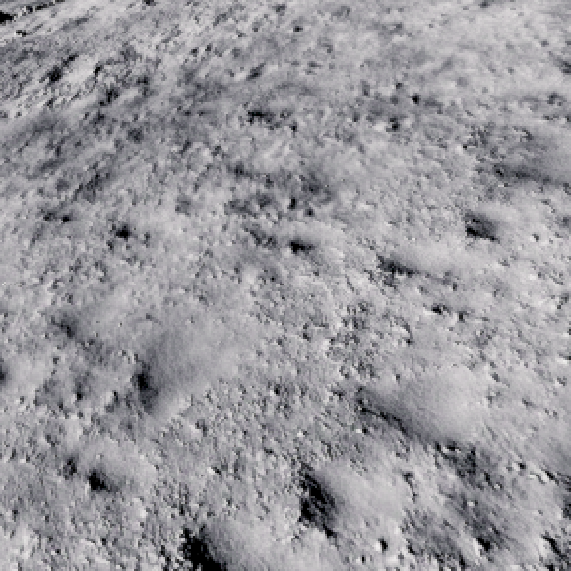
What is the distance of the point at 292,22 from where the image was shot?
17407 millimetres

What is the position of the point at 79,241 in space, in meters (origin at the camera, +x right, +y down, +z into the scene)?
(-3.14, -0.67, 9.47)

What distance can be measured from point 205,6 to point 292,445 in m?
20.2

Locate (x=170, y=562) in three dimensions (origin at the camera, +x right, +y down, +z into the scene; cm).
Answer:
(-91, 223, 473)

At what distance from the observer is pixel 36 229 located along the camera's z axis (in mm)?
10071

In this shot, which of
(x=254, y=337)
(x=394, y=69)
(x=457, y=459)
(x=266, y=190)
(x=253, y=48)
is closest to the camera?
(x=457, y=459)

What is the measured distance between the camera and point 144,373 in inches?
264

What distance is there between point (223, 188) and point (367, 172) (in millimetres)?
2089

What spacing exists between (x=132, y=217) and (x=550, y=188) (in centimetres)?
546

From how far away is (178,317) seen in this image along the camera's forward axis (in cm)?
749

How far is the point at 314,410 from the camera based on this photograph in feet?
19.8

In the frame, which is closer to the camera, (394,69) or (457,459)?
(457,459)

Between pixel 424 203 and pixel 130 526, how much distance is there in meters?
5.50

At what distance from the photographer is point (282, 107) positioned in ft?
40.7

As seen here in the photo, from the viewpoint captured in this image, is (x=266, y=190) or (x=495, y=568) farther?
(x=266, y=190)

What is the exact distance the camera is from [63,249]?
368 inches

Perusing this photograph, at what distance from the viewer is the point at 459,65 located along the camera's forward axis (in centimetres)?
1204

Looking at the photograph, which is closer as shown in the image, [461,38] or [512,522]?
[512,522]

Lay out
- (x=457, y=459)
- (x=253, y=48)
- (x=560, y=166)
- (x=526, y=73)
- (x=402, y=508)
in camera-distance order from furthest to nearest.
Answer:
(x=253, y=48), (x=526, y=73), (x=560, y=166), (x=457, y=459), (x=402, y=508)

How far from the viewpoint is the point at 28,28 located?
35069 mm

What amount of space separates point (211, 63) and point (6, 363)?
1083 centimetres

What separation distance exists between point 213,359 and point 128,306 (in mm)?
1647

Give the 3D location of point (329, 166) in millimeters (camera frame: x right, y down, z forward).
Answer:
(527, -1626, 10013)
